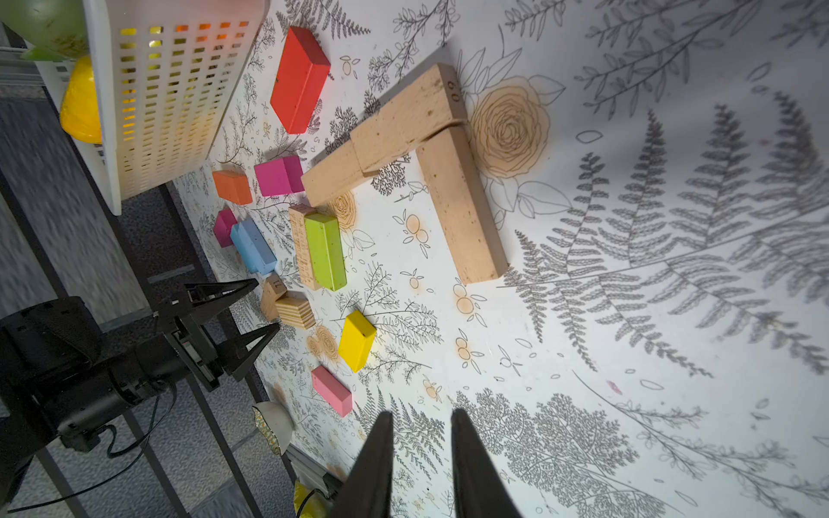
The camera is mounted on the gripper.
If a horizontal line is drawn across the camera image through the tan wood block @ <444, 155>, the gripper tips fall below it.
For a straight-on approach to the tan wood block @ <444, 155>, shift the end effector 0.01 m right and 0.07 m up.
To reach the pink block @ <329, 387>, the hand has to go left.
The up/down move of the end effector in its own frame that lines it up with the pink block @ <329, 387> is 0.19 m down.
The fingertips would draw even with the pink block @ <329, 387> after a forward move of 0.18 m.
